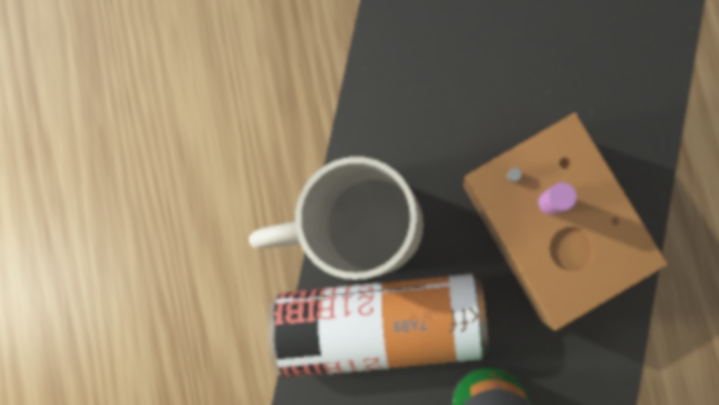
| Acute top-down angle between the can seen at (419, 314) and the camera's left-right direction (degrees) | 5 |
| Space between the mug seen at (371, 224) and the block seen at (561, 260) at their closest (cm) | 3.3 |
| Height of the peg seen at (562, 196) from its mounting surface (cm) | 4.7 |
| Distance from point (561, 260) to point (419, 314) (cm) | 9.2 |
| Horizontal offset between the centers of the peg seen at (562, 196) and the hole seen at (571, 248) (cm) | 3.0 |
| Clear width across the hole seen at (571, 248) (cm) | 2.6 |
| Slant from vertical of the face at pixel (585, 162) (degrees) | 90 |
